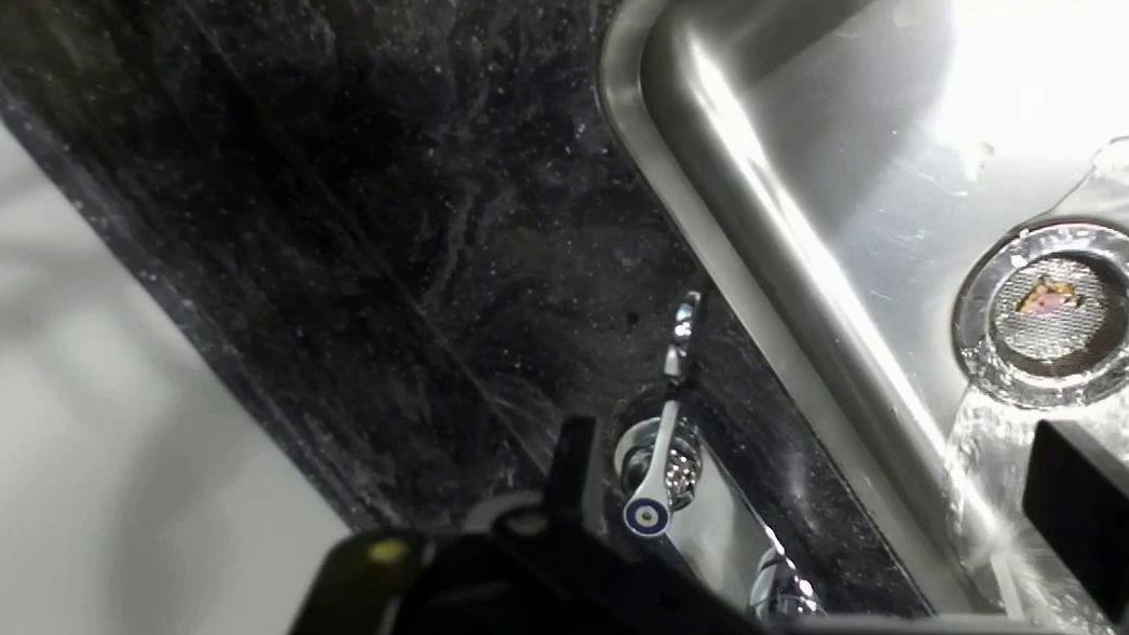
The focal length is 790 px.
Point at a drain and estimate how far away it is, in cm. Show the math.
Position in the image: (1062, 299)
Opposite edges: (1048, 224), (1071, 404)
Span in the image = √((1071 − 1048)² + (404 − 224)²) = 181 px
Actual span ≈ 11.2 cm
Depth = focal length × actual span ÷ span in the image = 790 × 11.2 ÷ 181 = 48.9 cm
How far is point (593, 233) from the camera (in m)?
0.329
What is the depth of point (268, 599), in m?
0.237
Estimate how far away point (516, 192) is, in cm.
32.8
